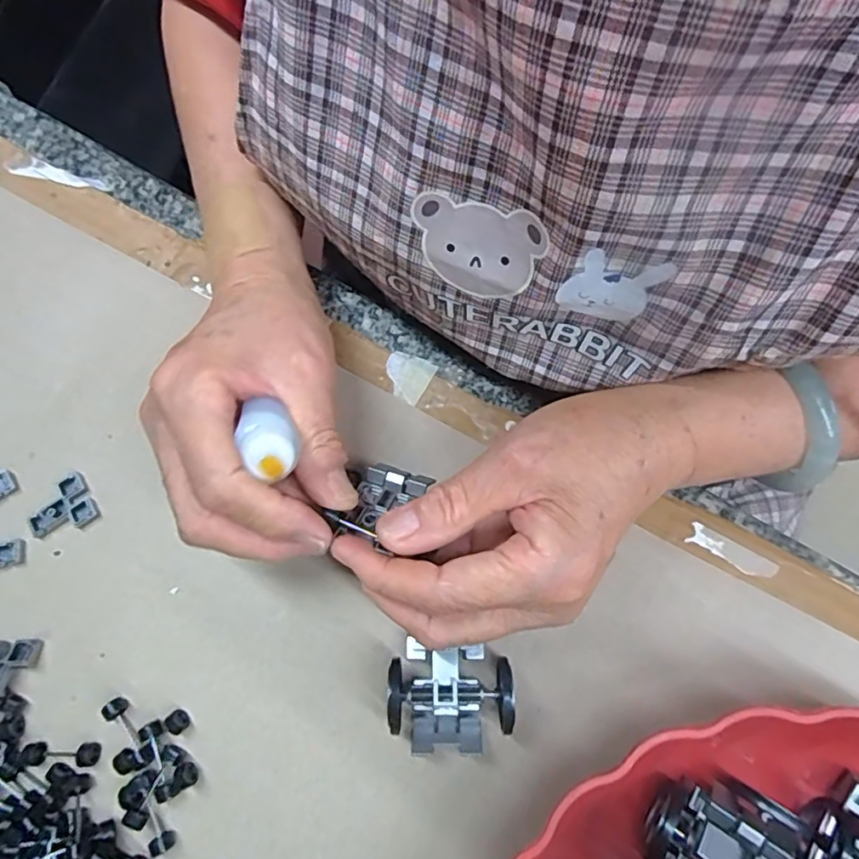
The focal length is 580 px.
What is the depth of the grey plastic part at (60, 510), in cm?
27.8
